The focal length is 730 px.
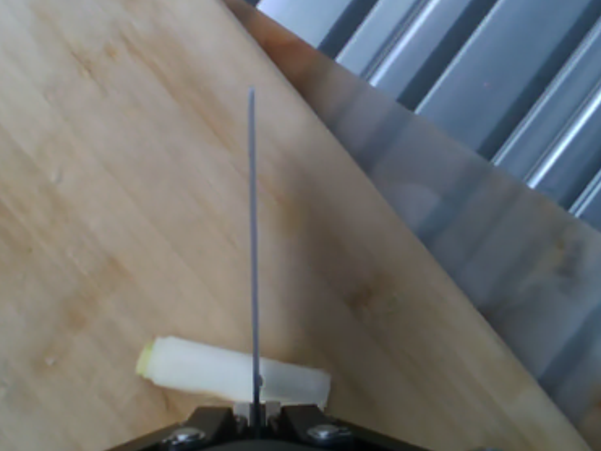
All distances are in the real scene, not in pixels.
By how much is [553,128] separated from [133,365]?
20.0 cm

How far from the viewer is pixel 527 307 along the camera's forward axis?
0.317 metres

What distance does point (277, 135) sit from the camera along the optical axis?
290mm

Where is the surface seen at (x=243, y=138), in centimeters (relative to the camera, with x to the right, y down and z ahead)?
(-2.3, -3.5, 29.0)

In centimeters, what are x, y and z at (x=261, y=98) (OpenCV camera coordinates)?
(-1.5, -5.1, 28.9)

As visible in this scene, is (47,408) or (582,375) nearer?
(47,408)

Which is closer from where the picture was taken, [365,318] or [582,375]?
[365,318]

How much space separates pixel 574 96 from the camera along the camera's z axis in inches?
12.36

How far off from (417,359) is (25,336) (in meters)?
0.158

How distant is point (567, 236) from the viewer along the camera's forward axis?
31.6 cm

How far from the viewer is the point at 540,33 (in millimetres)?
311

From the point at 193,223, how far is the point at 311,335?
0.066m

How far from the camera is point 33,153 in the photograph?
0.939ft

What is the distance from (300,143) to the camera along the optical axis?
291 millimetres

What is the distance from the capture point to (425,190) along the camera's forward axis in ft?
1.024

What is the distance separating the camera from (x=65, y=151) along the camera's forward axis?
287 millimetres

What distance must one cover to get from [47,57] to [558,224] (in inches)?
8.69

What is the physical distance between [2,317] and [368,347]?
0.485 feet

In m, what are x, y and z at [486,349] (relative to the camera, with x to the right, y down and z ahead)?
(0.075, 0.050, 0.301)
